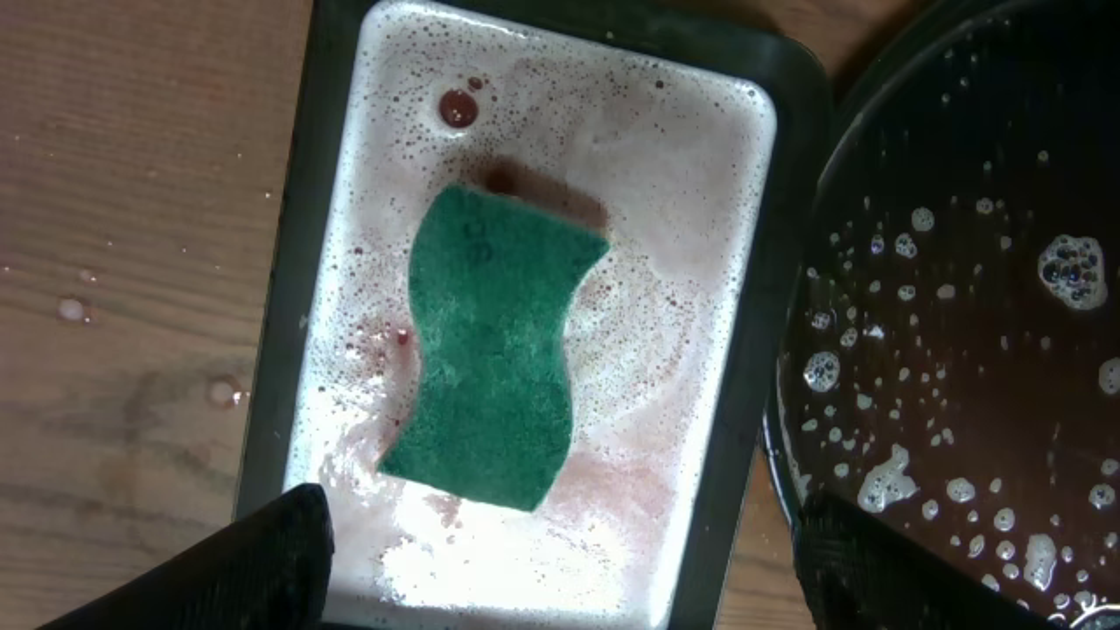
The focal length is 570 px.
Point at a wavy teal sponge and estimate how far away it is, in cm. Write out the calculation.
Pixel: (497, 352)
Opposite edges: (461, 495), (519, 201)
Apparent size = √((519 − 461)² + (495 − 201)²) = 300 px
Actual size ≈ 11.4 cm
Distance = focal length × actual size / apparent size = 570 × 11.4 / 300 = 21.7 cm
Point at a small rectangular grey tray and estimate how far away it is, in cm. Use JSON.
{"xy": [280, 315], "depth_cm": 22.6}
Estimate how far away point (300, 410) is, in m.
0.231
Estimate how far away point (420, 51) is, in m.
0.220
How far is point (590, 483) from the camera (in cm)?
24.8
